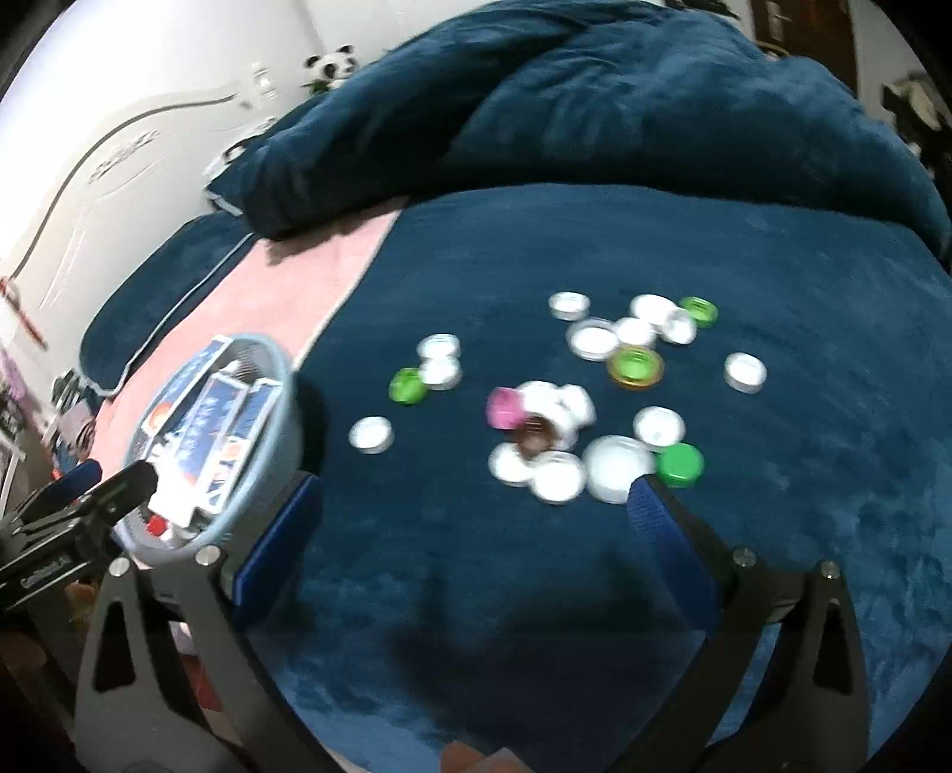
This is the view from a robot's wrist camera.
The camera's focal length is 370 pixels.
### How much jaw opening does the scattered bottle caps @ (x=559, y=481) require (cm)? Leave out the unit.
3.2

### Please compute the straight-line distance between the bed @ (x=535, y=594) and the scattered bottle caps @ (x=559, y=481). Use cm. Leave out the unit.
6.9

### i need the depth for the scattered bottle caps @ (x=559, y=481)
Use cm. Leave out the unit.
20.2

### What distance is the bed @ (x=535, y=594) from the camera at (cm)? Leave out the unit.
18.3

